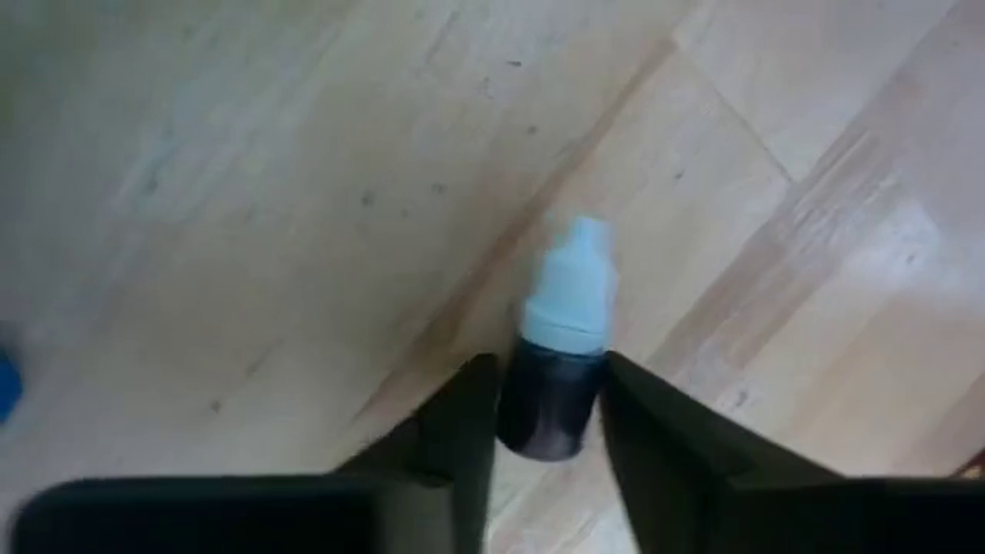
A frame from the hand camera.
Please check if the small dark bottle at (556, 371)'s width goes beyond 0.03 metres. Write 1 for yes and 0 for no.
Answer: 0
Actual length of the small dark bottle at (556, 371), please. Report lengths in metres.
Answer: 0.043 metres
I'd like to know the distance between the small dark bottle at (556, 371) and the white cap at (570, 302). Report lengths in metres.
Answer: 0.012 metres
